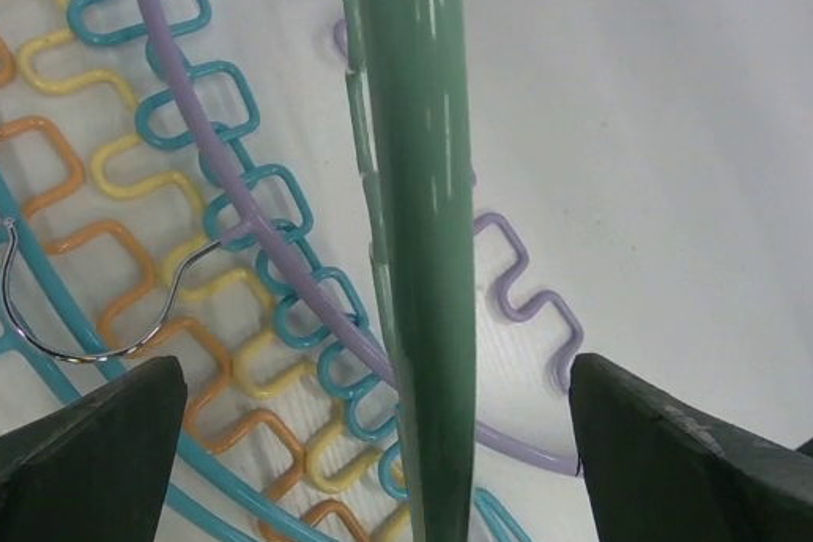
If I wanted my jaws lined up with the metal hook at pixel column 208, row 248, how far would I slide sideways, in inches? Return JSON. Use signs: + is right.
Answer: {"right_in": -2.6}
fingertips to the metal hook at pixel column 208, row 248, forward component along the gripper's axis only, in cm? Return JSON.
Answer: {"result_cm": 10.3}
